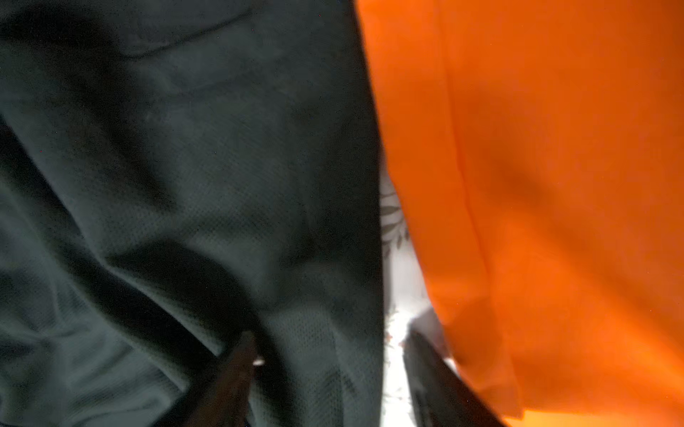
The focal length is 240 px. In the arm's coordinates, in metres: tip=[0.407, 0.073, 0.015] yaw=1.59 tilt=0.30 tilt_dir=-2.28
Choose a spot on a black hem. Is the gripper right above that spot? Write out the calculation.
Black hem: pixel (360, 249)
Going straight down, the gripper lands at: (337, 334)
Gap right in the image ≈ 0.009 m
Gap up in the image ≈ 0.038 m
Image right, in the arm's axes = (cos(yaw), sin(yaw)) = (cos(1.59), sin(1.59)) = (-0.019, 1.000)
Image up, in the arm's axes = (-sin(yaw), cos(yaw)) = (-1.000, -0.019)
Move = gap right × image right + gap up × image up = 0.009 × (-0.019, 1.000) + 0.038 × (-1.000, -0.019) = (-0.038, 0.008) m
Target = tip + move = (0.407, 0.073) + (-0.038, 0.008) = (0.369, 0.081) m
Length of the move = √((-0.038)² + 0.008²) = 0.039 m
Lined up (within 0.02 m)? 0.039 ≥ 0.02, so no
